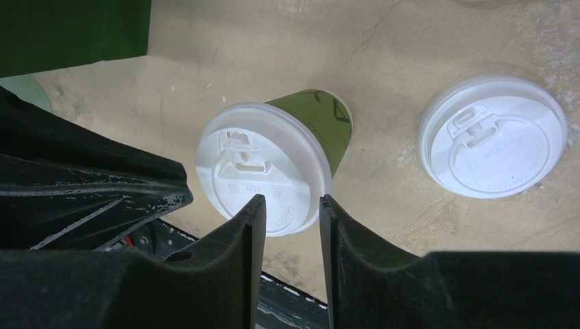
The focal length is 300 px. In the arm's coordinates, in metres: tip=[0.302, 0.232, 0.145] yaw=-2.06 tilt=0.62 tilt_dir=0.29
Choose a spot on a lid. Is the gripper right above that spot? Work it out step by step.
Lid: at (492, 135)
Spot straight below the gripper: (305, 185)
Gap right in the image ≈ 0.092 m
Gap up in the image ≈ 0.012 m
Image right, in the arm's axes = (cos(yaw), sin(yaw)) = (cos(-2.06), sin(-2.06)) = (-0.470, -0.883)
Image up, in the arm's axes = (-sin(yaw), cos(yaw)) = (0.883, -0.470)
Move = gap right · image right + gap up · image up = 0.092 · (-0.470, -0.883) + 0.012 · (0.883, -0.470) = (-0.033, -0.087) m
Target = tip + move = (0.302, 0.232) + (-0.033, -0.087) = (0.269, 0.145) m
Distance to move = √((-0.033)² + (-0.087)²) = 0.093 m
Lined up (within 0.02 m)? 0.093 ≥ 0.02, so no
